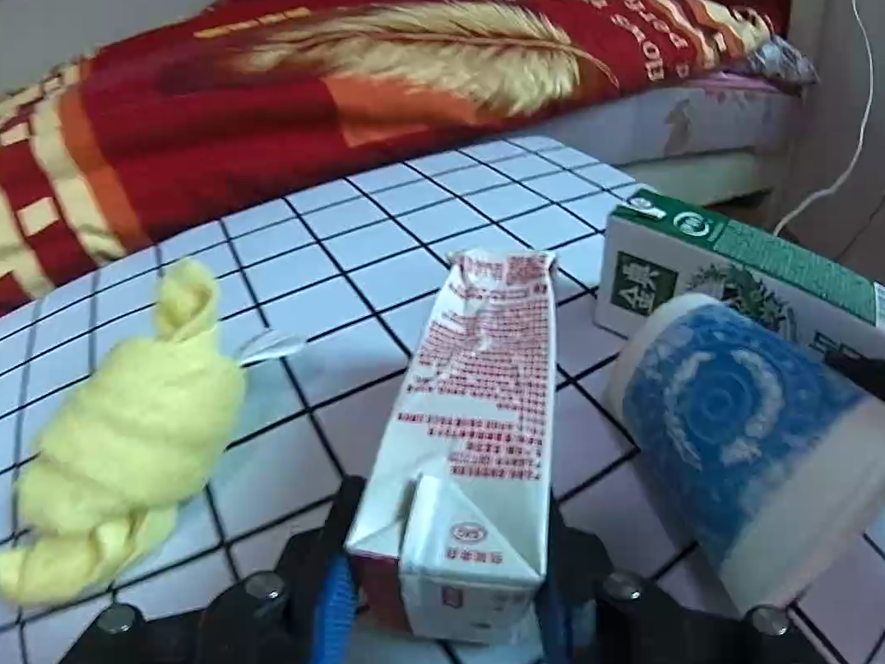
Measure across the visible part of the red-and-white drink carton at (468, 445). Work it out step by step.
Actual size ≈ 3.5 cm
Endpoints: (381, 441), (551, 450)
Apparent size = √((551 − 381)² + (450 − 441)²) = 170 px
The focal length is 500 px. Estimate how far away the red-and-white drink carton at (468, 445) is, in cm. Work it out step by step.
Distance from the camera = focal length × actual size ÷ apparent size = 500 × 3.5 ÷ 170 = 10.3 cm
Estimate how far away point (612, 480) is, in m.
0.159
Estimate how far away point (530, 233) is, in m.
0.272
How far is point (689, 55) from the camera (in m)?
0.477
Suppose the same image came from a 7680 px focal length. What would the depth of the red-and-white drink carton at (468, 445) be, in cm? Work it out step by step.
Distance from the camera = focal length × actual size ÷ apparent size = 7680 × 3.5 ÷ 170 = 158.1 cm
